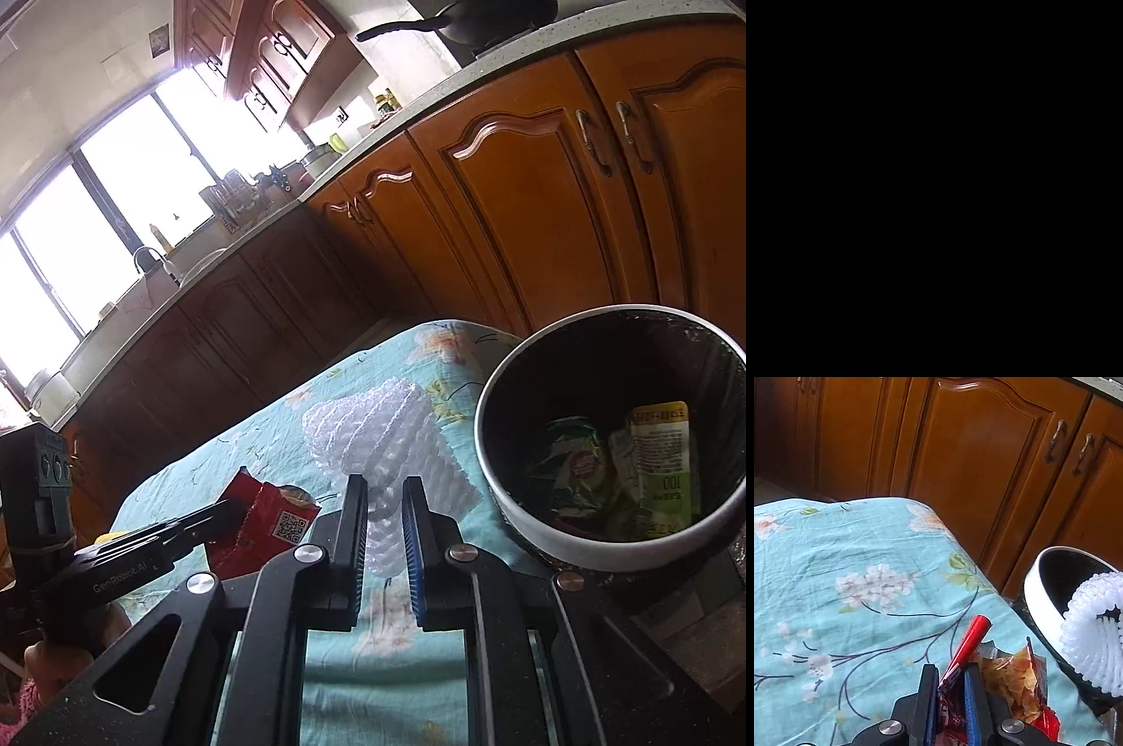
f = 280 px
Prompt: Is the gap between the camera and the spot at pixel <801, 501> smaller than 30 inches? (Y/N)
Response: Y

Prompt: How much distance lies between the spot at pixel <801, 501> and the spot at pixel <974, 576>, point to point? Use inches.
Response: Around 10.3 inches, point to point.

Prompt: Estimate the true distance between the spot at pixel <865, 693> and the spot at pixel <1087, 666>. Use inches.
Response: Estimated: 6.0 inches.

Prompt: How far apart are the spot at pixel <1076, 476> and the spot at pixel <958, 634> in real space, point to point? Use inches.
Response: I'd say 21.3 inches.

